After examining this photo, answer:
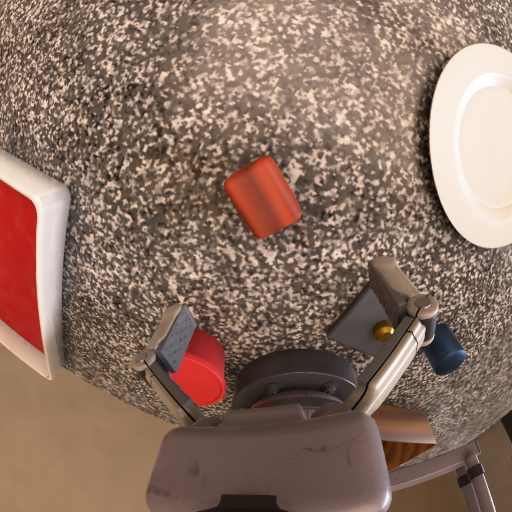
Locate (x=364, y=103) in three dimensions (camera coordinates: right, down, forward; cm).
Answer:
(10.7, -15.1, 21.4)

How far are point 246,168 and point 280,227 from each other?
0.060m

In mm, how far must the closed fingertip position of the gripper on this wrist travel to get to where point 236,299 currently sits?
201

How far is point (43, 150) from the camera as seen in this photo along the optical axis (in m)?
0.249

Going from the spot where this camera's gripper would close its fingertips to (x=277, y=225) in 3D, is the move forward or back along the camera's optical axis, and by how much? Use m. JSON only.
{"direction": "forward", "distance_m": 0.103}

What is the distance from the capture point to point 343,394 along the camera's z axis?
0.332 m

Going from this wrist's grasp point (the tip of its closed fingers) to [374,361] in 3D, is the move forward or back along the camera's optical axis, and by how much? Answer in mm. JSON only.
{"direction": "back", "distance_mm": 61}

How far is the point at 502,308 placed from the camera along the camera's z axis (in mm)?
307

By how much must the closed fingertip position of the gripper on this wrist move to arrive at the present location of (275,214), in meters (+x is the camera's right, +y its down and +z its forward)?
(0.007, -0.055, 0.098)

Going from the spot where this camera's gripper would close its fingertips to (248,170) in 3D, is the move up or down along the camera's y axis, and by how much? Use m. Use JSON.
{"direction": "up", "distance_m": 0.091}

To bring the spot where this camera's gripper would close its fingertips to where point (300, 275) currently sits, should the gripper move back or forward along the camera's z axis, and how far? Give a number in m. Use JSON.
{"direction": "forward", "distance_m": 0.174}

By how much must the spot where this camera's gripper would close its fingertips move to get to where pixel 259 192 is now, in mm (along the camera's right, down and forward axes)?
(-7, -73, 91)

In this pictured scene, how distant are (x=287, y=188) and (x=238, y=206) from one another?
0.045 meters

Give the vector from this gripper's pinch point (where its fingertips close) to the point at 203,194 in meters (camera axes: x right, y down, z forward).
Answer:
(-0.065, -0.084, 0.140)

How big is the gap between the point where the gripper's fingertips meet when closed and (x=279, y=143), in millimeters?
172

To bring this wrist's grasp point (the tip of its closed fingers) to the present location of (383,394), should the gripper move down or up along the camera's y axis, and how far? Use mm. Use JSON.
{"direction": "down", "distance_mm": 20}

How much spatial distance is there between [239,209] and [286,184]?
0.047m

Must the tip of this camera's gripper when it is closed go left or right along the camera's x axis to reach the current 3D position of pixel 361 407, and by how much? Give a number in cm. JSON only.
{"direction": "right", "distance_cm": 1.9}

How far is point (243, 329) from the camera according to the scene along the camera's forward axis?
344mm

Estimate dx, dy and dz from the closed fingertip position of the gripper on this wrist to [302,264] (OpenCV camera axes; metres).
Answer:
(0.043, -0.010, 0.168)
